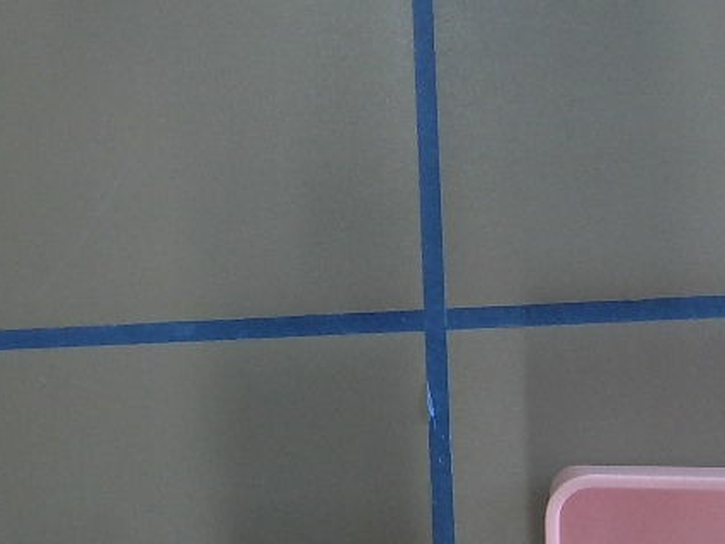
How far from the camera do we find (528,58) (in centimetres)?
37.3

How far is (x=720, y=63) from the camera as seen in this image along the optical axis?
0.359m

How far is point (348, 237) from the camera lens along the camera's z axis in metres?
0.378

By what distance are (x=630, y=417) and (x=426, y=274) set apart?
0.370 ft

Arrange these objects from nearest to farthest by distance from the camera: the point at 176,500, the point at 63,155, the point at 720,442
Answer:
the point at 720,442 < the point at 176,500 < the point at 63,155

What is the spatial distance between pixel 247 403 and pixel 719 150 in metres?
0.249

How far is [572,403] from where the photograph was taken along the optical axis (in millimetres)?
353

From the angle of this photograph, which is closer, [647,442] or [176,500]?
[647,442]

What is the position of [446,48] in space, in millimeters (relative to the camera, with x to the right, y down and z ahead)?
(41, -108, 380)

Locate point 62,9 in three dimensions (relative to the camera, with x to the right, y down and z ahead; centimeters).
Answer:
(-15.5, -13.6, 41.4)

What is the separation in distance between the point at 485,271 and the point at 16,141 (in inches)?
9.77

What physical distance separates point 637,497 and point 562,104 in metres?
0.182

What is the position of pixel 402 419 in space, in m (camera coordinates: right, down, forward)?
(0.019, 0.068, 0.364)

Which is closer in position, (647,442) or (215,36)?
(647,442)

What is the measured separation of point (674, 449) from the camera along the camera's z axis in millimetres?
344

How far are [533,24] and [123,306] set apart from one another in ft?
0.793

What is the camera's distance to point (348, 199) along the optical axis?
0.380 meters

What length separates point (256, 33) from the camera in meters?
0.396

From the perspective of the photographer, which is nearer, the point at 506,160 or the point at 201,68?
the point at 506,160

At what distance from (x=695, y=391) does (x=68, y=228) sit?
310mm

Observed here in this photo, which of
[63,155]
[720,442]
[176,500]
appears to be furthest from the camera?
[63,155]

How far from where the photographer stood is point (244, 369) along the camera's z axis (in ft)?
1.243

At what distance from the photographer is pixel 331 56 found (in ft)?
1.276
